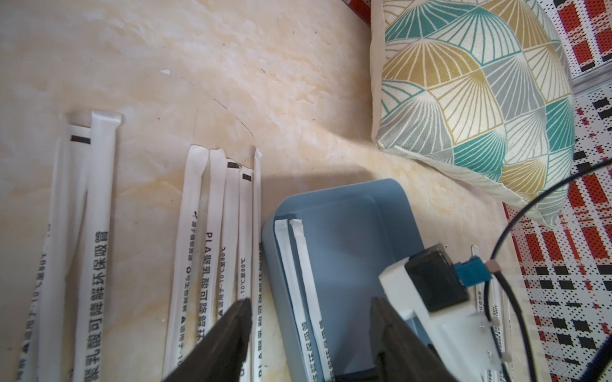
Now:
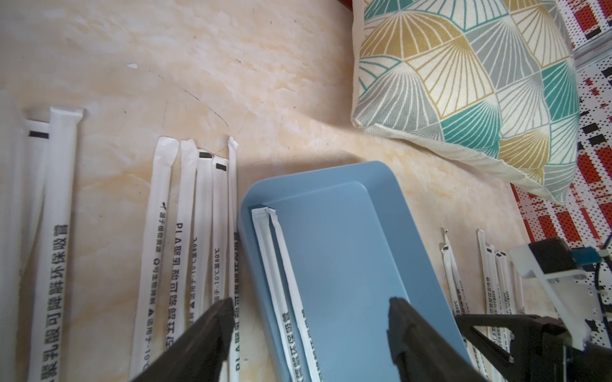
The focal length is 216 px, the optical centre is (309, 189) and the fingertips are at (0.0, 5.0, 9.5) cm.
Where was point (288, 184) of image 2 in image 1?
[311, 199]
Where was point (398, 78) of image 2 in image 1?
[420, 106]
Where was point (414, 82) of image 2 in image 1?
[434, 111]
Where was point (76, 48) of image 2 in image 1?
[114, 51]
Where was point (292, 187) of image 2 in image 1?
[314, 201]
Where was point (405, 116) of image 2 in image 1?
[423, 140]
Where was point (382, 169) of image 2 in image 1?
[395, 186]
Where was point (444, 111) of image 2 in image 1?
[458, 138]
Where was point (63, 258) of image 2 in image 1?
[104, 264]
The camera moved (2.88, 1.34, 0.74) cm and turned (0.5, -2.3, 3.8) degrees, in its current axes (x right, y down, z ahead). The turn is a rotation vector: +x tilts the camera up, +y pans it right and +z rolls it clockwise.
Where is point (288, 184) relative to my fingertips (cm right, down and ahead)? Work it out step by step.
Match in image 1: (311, 199)
Lens distortion: small
Without the rotation = (311, 199) rotated by (-0.5, 2.3, -3.8) degrees = (320, 200)
Parallax in x = 320 - 288 = 32 px
Pixels from centre = 320 - 309 = 11 px
Depth = (focal length * move right - pixels from centre * move ahead) / parallax = (216 * 2.88 - 11 * 0.74) / 32 = (622.08 - 8.14) / 32 = 613.94 / 32 = 19.2 cm
Right of the camera = (x - centre x) * depth / focal length = (288 - 309) * 19.2 / 216 = -1.9 cm
Down from the camera = (y - centre y) * depth / focal length = (184 - 189) * 19.2 / 216 = -0.4 cm
Offset = (right, down, depth) - fingertips = (-1.9, -0.4, 19.2) - (0.0, 5.0, 9.5) = (-1.9, -5.4, 9.7) cm
Would closing now pinch that exact spot? no
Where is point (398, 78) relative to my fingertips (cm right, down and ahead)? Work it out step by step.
Match in image 1: (420, 106)
Lens distortion: small
Without the rotation = (420, 106) rotated by (-0.5, 2.3, -3.8) degrees = (425, 99)
Parallax in x = 425 - 398 = 27 px
Pixels from centre = 425 - 309 = 116 px
Depth = (focal length * move right - pixels from centre * move ahead) / parallax = (216 * 2.88 - 116 * 0.74) / 27 = (622.08 - 85.84) / 27 = 536.24 / 27 = 19.9 cm
Right of the camera ≈ 8.2 cm
Down from the camera ≈ -9.6 cm
Offset = (right, down, depth) - fingertips = (8.2, -9.6, 19.9) - (0.0, 5.0, 9.5) = (8.2, -14.6, 10.4) cm
Would closing now pinch that exact spot? no
